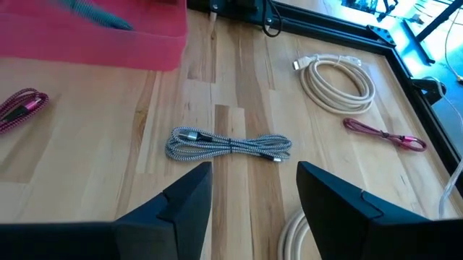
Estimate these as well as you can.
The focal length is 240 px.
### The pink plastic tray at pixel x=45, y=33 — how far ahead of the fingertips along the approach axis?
7.8 inches

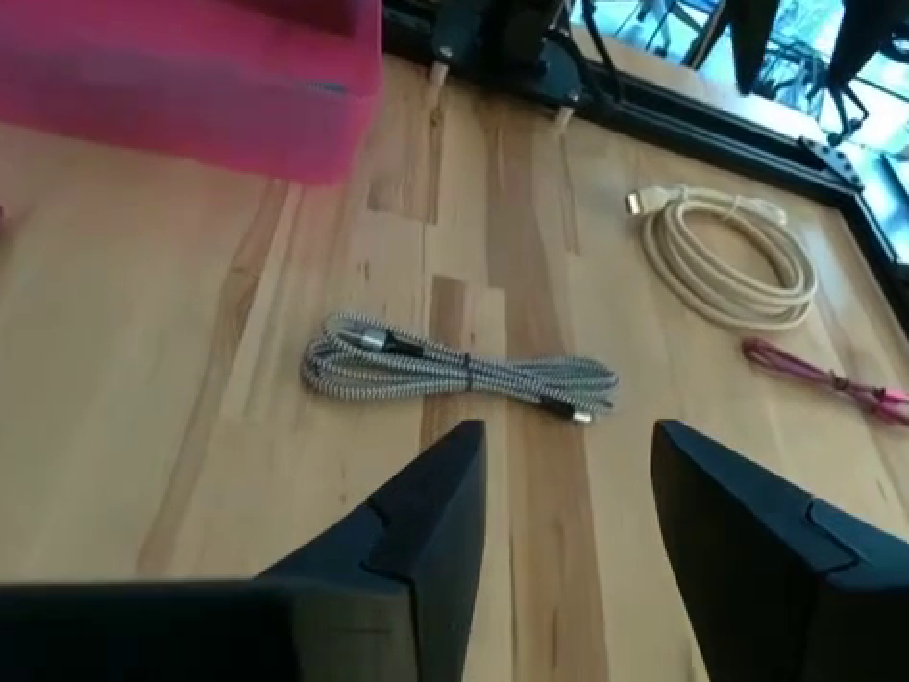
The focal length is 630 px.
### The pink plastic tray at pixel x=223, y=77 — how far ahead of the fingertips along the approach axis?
9.2 inches

